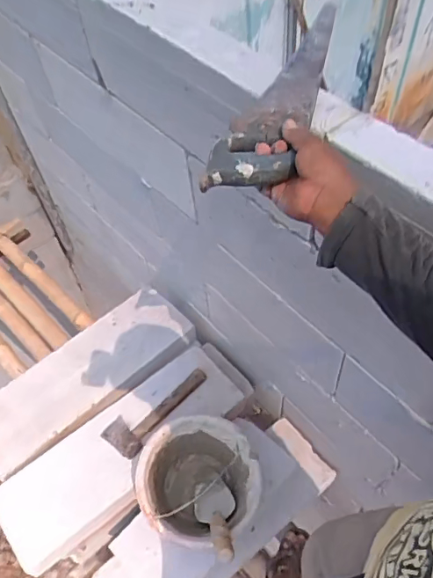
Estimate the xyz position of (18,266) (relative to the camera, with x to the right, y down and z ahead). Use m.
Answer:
(-0.816, -0.094, 2.088)

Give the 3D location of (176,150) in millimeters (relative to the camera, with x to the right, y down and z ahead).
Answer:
(-80, -273, 1003)

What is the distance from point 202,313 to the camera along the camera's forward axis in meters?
1.483

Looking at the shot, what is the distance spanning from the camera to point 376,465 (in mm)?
1116

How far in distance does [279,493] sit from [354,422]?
12.45 inches

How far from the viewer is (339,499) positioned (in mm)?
1411

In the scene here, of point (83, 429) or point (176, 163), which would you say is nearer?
point (176, 163)

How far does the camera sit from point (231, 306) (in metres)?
1.279

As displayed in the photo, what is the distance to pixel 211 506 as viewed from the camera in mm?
1117

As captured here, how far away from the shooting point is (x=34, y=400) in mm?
1274

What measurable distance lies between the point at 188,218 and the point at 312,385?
0.480 meters

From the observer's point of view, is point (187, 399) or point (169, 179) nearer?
point (169, 179)

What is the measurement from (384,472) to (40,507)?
775 mm

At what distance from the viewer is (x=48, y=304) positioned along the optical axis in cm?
191.0

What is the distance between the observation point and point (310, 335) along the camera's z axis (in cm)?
99.2

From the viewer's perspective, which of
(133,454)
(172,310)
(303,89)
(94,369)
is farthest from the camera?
(172,310)

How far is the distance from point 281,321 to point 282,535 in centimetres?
63.4

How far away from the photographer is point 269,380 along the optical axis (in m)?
1.349

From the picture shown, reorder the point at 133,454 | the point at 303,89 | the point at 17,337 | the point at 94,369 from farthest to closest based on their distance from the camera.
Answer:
the point at 17,337, the point at 94,369, the point at 133,454, the point at 303,89

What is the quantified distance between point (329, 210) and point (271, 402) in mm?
1000

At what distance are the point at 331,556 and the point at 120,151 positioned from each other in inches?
39.47

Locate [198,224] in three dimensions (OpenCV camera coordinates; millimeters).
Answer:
(-40, -147, 1157)

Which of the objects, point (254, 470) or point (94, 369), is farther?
point (94, 369)
